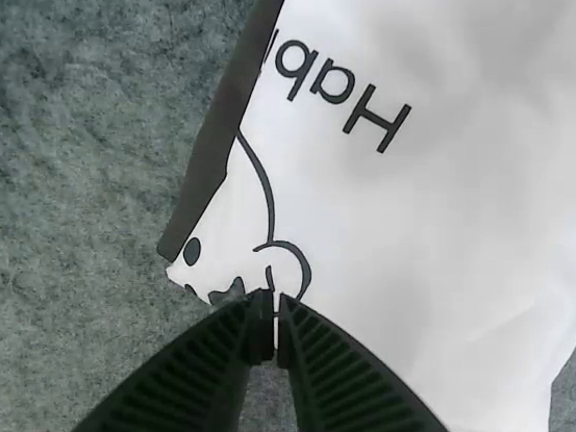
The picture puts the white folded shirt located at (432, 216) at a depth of 16.2 centimetres.
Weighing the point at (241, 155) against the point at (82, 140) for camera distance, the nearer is the point at (241, 155).
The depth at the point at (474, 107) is 15.3 centimetres.
